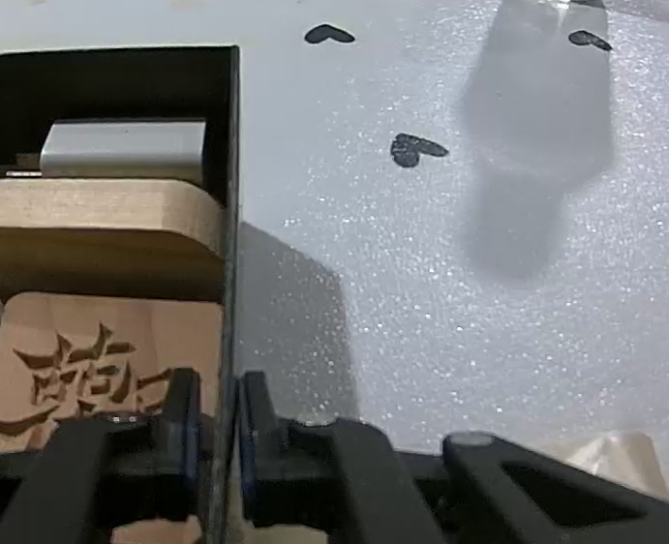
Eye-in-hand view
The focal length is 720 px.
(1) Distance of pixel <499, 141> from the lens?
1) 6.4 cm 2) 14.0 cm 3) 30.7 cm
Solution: 3)
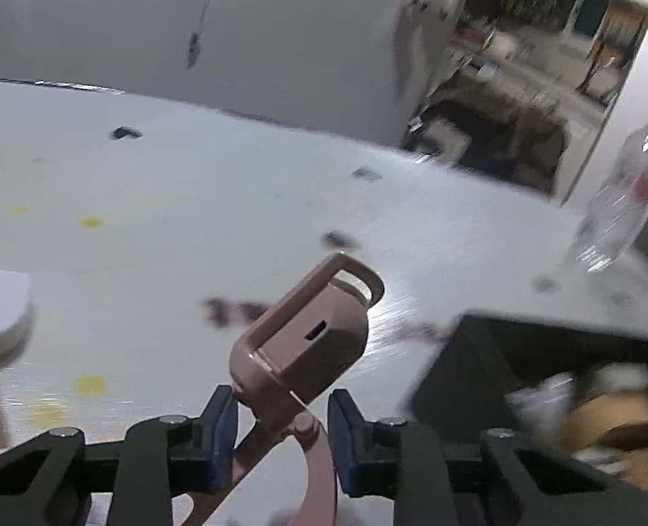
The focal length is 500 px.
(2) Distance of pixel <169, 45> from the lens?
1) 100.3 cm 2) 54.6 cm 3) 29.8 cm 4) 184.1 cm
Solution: 1)
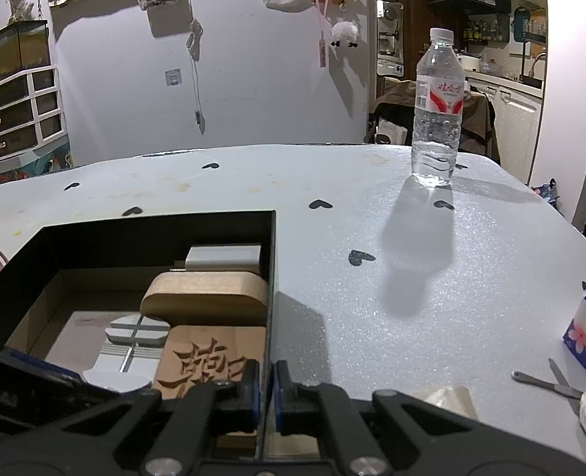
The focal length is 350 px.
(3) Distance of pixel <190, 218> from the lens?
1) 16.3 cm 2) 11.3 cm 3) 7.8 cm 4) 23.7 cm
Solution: 4)
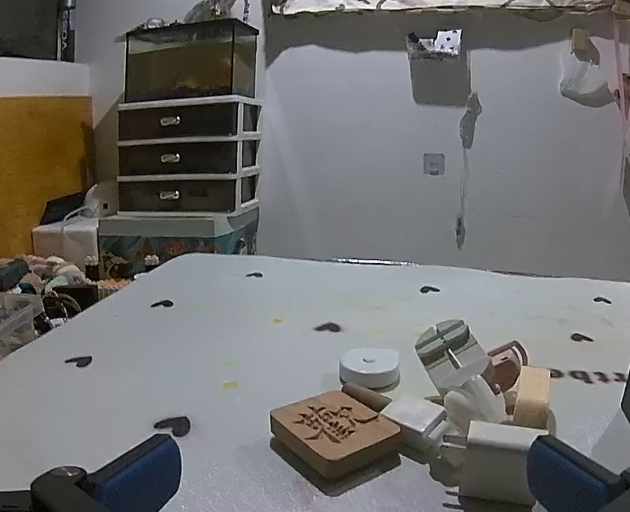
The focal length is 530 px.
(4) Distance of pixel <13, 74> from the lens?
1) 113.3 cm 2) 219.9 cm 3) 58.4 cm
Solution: 1)
